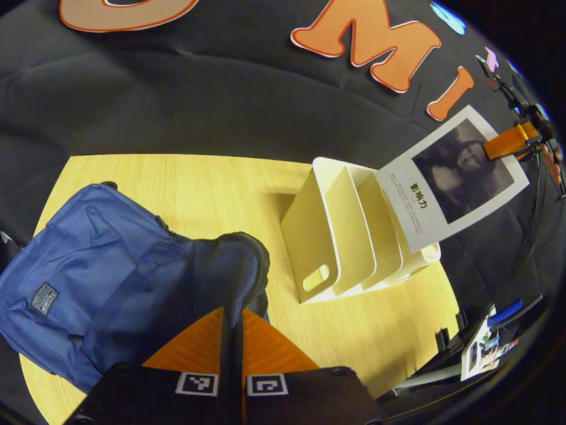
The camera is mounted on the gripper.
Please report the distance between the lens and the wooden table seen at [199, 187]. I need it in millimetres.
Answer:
Approx. 517 millimetres
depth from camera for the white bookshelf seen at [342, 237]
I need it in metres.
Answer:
Approx. 0.454 metres
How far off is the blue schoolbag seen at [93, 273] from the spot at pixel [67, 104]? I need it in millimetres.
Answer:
Approx. 422 millimetres
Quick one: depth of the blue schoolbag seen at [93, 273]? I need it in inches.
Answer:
Approx. 8.3 inches
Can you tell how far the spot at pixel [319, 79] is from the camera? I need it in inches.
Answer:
Approx. 17.1 inches
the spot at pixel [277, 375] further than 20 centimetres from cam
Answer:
Nope
